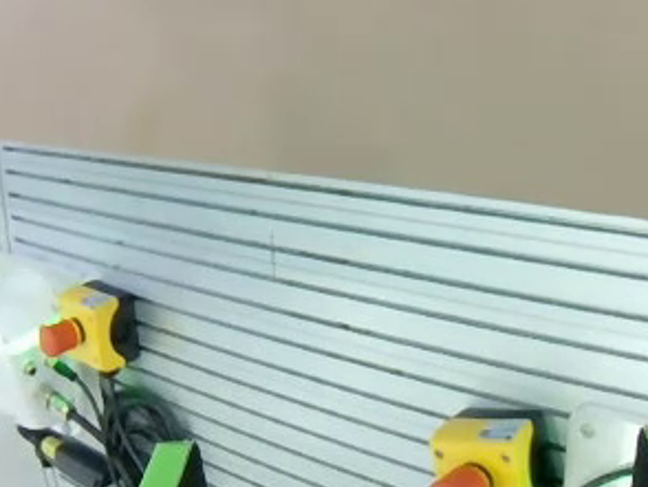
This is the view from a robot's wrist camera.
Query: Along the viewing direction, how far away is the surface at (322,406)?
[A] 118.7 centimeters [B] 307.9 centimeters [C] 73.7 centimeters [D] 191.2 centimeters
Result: C
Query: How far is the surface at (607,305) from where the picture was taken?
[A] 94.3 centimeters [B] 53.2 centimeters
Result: B
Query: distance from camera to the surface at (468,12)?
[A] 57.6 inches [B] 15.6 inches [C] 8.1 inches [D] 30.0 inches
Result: B
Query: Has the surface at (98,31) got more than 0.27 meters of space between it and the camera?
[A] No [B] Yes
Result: B
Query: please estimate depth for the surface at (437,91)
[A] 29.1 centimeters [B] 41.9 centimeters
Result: B
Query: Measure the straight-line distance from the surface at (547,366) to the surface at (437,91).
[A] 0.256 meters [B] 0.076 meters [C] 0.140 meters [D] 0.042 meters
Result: A
